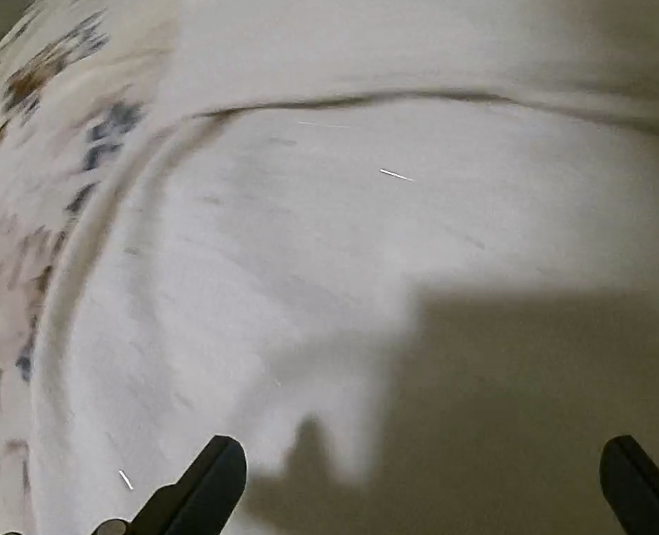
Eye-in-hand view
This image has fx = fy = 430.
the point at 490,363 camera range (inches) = 5.8
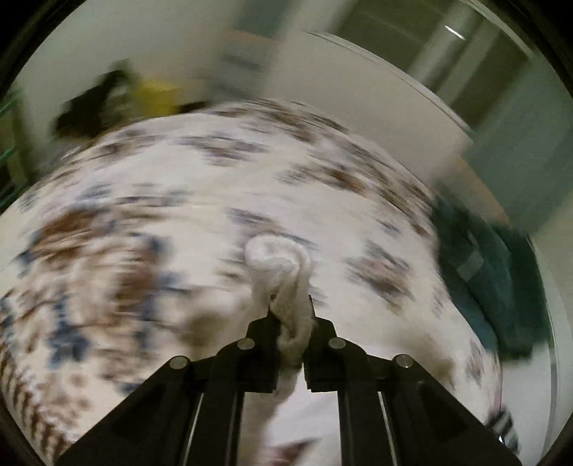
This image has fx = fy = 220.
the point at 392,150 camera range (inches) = 51.1
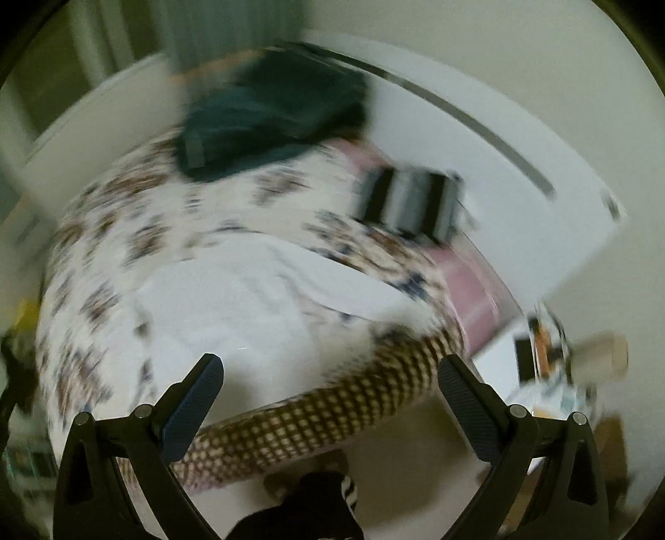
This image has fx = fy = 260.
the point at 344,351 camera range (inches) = 23.8
